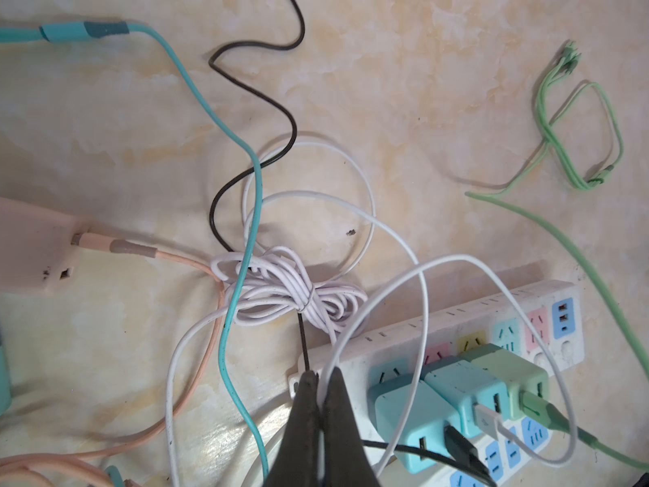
A straight line from the spot at pixel column 426, row 232 to the green plug at pixel column 514, row 370 would be 12 cm long.
The actual distance between the spot at pixel column 174, row 201 and the pink adapter at pixel column 8, row 240 is close to 8 cm.
The distance from the spot at pixel column 424, row 462 to the spot at pixel column 172, row 438 is 15 cm.
Checking the spot at pixel column 426, row 232 against the pink adapter at pixel column 8, row 240, the one with less depth is the pink adapter at pixel column 8, row 240.
The distance between the lens and the spot at pixel column 549, row 212 is 32 cm.
Going straight from the spot at pixel column 314, row 119 to the spot at pixel column 549, row 212 covers 30 cm.
In camera coordinates, the green plug at pixel column 514, row 370 has a depth of 20 cm.
The distance from the camera to the spot at pixel column 314, row 119 is 21 cm.
